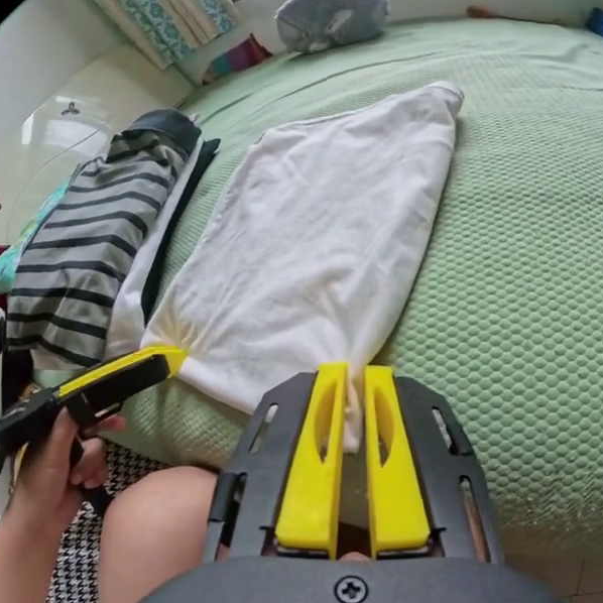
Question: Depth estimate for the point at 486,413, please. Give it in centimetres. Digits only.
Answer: 13.3

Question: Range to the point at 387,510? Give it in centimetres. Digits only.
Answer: 5.2

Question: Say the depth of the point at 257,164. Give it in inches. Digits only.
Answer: 15.0

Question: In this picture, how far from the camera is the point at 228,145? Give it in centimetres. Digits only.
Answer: 57.1

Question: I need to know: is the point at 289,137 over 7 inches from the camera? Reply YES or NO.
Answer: YES.

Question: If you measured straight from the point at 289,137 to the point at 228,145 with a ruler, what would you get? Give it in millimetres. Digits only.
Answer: 261

